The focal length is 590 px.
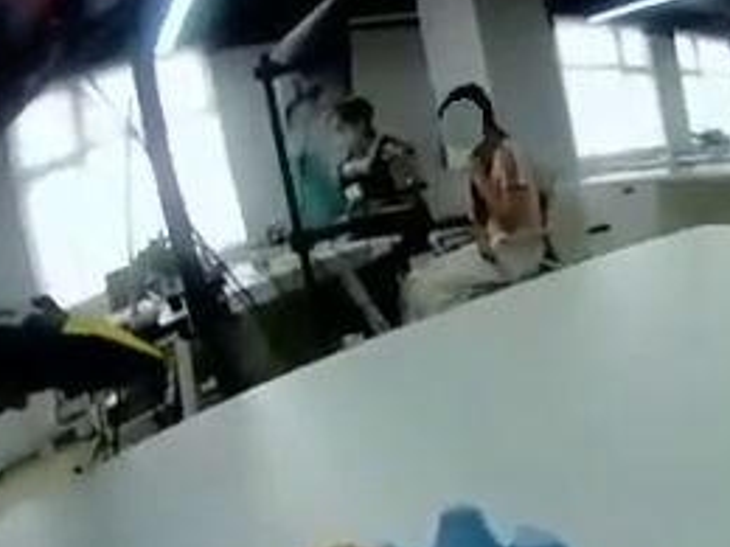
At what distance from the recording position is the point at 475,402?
41.0cm

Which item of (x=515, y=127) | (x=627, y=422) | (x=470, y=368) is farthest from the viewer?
(x=515, y=127)

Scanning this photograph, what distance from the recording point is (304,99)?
1.849m

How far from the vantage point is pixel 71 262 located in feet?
13.061

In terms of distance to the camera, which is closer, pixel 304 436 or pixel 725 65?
pixel 304 436

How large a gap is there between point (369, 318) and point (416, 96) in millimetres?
3260

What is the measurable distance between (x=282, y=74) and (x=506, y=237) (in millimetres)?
1007

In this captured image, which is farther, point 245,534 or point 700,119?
point 700,119

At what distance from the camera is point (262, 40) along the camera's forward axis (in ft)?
15.585

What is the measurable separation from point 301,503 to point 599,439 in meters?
0.180

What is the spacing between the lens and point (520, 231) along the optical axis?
2148mm

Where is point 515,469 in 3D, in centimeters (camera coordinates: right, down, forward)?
(8.0, 10.6, 29.7)

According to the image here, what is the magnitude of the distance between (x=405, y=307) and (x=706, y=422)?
2.032 meters

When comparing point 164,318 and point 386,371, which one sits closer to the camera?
point 386,371

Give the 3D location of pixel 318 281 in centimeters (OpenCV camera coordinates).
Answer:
(-16.5, 2.6, 209.9)

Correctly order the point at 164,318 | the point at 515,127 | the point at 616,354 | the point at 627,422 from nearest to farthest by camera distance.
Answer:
the point at 627,422 < the point at 616,354 < the point at 164,318 < the point at 515,127

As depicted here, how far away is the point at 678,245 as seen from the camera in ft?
2.682

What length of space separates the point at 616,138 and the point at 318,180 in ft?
14.236

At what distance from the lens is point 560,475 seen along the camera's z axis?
0.907ft

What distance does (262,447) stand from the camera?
1.469 ft

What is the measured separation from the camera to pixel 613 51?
17.324 feet

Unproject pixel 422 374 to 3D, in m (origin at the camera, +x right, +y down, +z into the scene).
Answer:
(0.050, 0.088, 0.507)

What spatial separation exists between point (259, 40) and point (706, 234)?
458.0cm
